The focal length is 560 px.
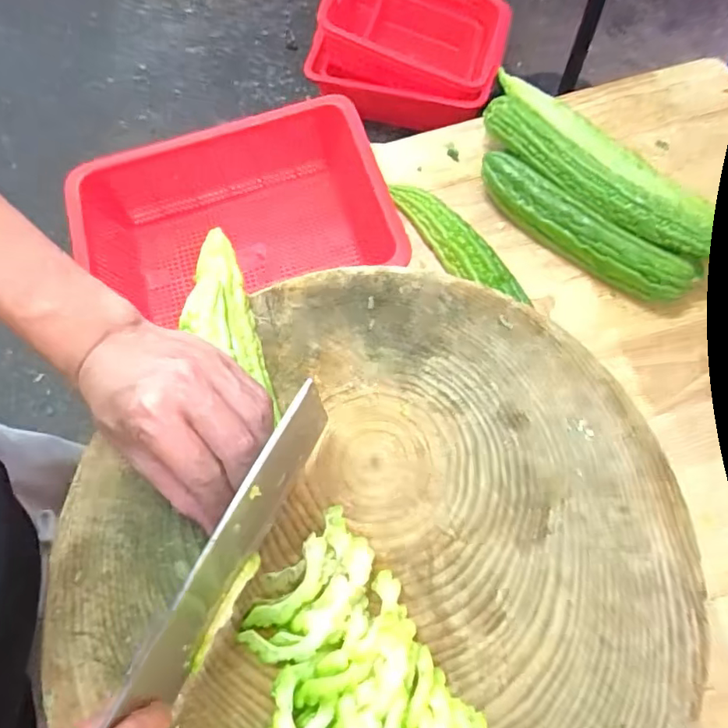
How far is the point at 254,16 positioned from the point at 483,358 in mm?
1877

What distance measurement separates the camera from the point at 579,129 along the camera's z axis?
61.4 centimetres

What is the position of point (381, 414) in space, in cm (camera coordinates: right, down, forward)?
(1.2, 3.5, 39.2)

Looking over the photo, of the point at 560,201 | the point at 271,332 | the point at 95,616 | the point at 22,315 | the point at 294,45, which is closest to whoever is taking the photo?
the point at 22,315

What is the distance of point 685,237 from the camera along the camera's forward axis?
0.514 meters

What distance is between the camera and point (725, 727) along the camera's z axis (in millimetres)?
435

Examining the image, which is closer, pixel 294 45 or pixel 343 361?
pixel 343 361

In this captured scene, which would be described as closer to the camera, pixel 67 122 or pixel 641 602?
pixel 641 602

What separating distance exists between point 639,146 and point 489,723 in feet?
1.938

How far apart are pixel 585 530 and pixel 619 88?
1.803 ft

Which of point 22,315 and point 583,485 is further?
point 583,485

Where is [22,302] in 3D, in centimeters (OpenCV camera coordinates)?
(-19.3, -3.5, 31.5)

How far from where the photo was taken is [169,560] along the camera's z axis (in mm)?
366

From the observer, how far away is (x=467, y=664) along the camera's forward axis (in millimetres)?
338

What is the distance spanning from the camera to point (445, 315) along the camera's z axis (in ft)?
1.348

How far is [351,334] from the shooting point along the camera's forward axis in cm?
41.3

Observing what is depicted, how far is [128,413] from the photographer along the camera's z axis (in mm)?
296

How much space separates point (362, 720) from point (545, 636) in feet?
0.388

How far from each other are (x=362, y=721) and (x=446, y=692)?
0.165 feet

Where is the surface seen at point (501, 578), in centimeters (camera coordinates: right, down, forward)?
(8.6, 13.5, 35.0)

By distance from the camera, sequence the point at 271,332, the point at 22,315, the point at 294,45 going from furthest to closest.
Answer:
1. the point at 294,45
2. the point at 271,332
3. the point at 22,315

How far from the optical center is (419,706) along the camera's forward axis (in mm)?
313

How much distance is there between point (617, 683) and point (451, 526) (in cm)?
12.5
